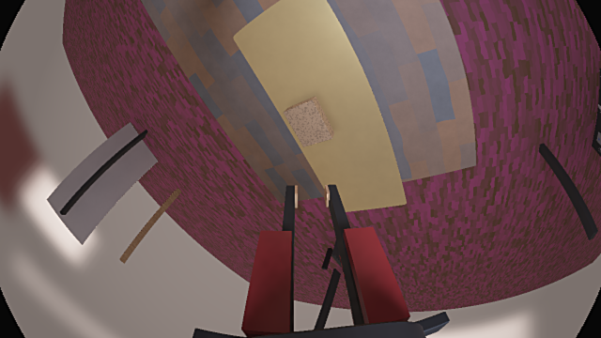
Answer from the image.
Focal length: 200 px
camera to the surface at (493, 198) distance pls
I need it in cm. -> 96.8
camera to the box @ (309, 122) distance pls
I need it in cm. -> 41.0
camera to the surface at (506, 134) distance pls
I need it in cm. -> 70.6
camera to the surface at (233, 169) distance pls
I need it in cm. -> 173.1
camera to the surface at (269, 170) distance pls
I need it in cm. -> 59.0
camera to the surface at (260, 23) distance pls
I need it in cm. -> 32.2
